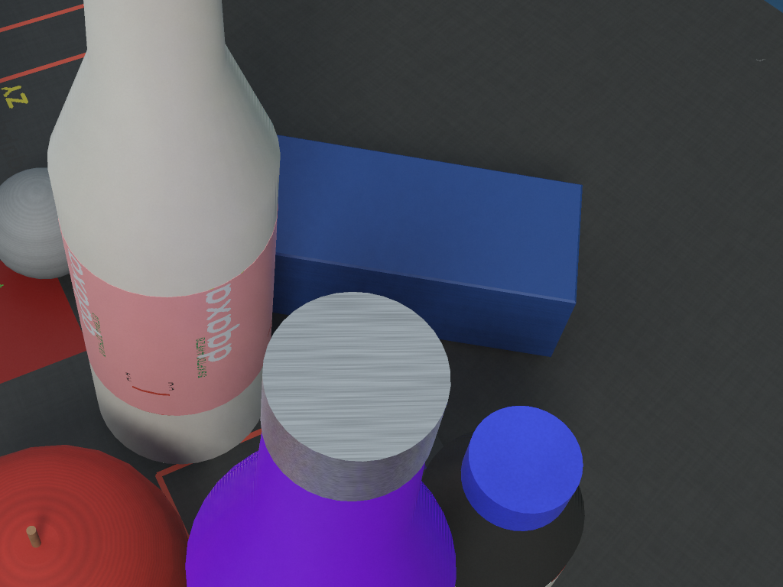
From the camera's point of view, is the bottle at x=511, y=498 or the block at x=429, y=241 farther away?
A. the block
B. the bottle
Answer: A
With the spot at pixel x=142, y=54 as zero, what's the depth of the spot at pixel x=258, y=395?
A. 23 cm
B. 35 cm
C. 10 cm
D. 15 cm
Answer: D
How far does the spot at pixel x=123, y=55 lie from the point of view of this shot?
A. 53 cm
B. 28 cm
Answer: B
